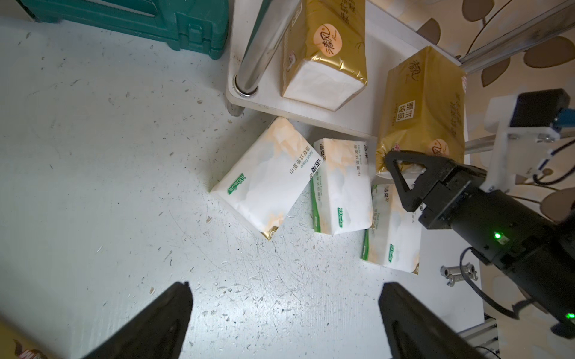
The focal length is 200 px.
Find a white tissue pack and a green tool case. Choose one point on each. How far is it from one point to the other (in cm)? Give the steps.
White tissue pack: at (260, 188), depth ≈ 24.0 cm
Green tool case: at (188, 24), depth ≈ 23.3 cm
Difference in the image plane ≈ 19.7 cm
Depth difference = 24.0 - 23.3 = 0.7 cm
Straight-line distance = √(difference in the image plane² + depth difference²) = √(19.7² + 0.7²) = 19.7 cm
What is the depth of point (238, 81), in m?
0.23
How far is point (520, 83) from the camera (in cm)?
55.8
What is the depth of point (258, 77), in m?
0.21
